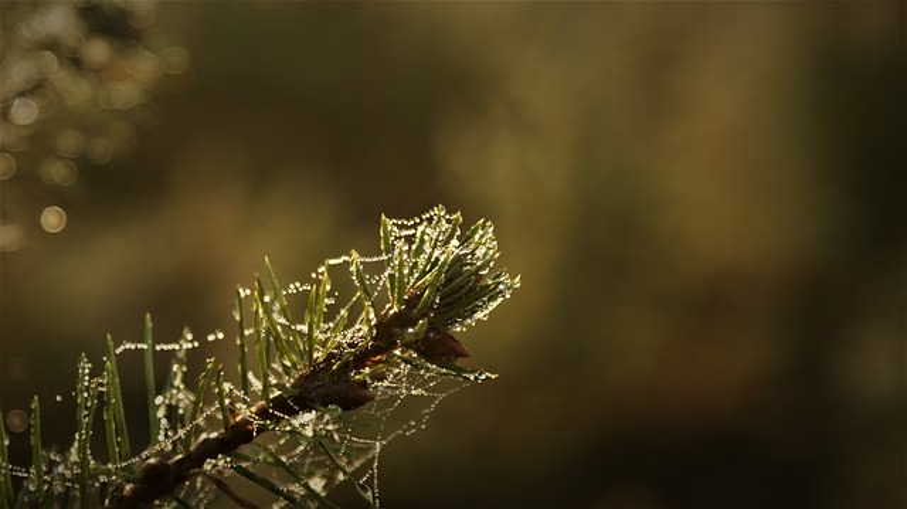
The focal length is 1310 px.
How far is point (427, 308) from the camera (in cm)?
16.7
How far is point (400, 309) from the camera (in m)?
0.167
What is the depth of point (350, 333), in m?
0.173
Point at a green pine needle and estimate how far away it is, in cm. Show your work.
Pixel: (150, 380)
Endpoints: (146, 314), (155, 444)
Span in pixels = √((155 − 146)² + (444 − 314)²) = 130 px
Physical span ≈ 1.7 cm
Distance = focal length × physical span ÷ span in pixels = 1310 × 1.7 ÷ 130 = 17.1 cm
